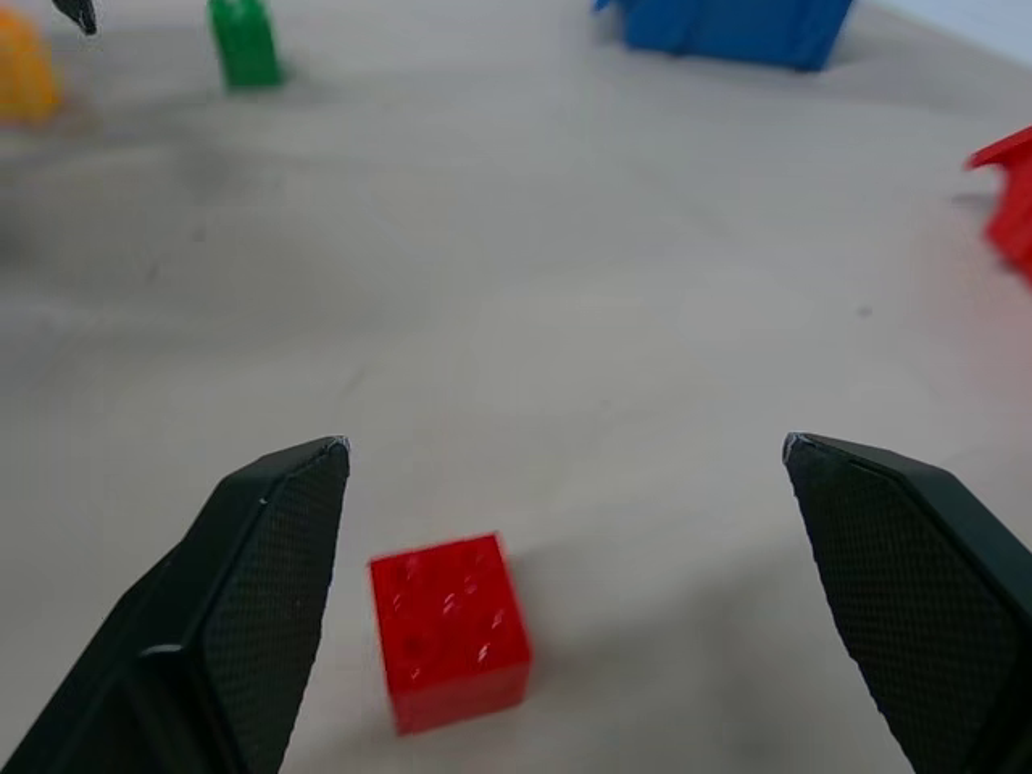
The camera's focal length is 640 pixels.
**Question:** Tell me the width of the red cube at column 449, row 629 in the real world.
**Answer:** 1.1 inches.

